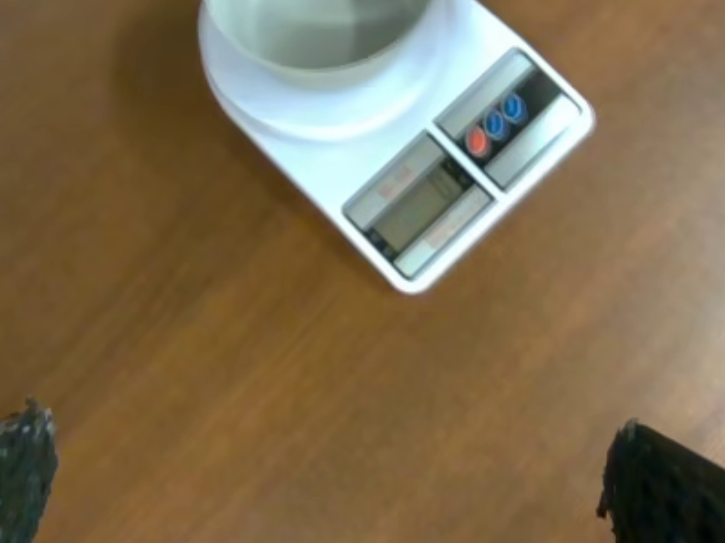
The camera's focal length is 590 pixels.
Q: Which way should I jog the tool to line it up with the scale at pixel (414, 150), left or right?
A: right
Q: distance camera the red button
Give it in m. No need to be exact.
A: approx. 0.33 m
Q: Need to know: does aligning with the red button require a leftward move of the jaws?
A: no
Q: Can you tell how far the scale is from the camera? Give it in m. No need to be exact.
A: approx. 0.33 m
